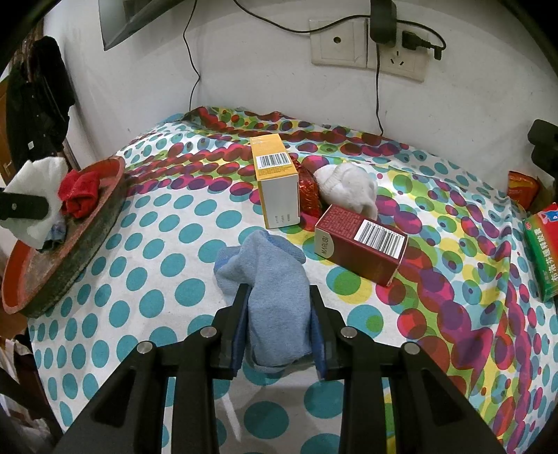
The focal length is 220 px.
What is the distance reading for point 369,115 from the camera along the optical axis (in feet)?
0.89

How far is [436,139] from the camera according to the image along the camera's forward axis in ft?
0.77

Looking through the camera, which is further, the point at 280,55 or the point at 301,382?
the point at 280,55

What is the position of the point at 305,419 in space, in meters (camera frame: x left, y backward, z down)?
(-0.015, -0.086, 0.099)

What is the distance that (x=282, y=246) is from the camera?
121 mm

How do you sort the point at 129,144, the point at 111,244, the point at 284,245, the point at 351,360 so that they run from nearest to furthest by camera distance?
the point at 351,360 → the point at 284,245 → the point at 111,244 → the point at 129,144

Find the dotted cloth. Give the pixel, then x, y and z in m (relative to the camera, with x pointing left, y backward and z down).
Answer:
(167, 258), at (0.096, -0.169, 0.018)

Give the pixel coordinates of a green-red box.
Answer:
(544, 251)

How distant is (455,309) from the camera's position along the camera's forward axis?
114 mm

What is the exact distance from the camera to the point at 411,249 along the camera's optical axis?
155mm

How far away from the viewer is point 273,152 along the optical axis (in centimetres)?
17.1

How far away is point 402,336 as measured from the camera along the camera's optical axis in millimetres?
112

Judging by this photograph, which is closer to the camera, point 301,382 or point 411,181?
point 301,382

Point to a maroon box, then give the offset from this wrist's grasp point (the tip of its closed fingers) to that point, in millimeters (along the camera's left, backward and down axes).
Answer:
(363, 244), offset (-52, 1, -32)

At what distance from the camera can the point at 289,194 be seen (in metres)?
0.16

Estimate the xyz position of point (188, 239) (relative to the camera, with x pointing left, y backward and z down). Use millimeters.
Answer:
(81, -183, 1)

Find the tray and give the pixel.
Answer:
(70,251)

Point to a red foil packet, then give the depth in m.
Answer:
(309, 189), 0.178 m

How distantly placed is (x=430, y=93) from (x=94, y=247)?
46.8 centimetres

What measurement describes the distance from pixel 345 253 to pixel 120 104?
2.941ft

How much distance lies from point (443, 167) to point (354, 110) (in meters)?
0.16

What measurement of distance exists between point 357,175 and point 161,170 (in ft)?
0.91

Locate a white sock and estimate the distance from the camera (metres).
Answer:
(349, 189), 0.153 metres
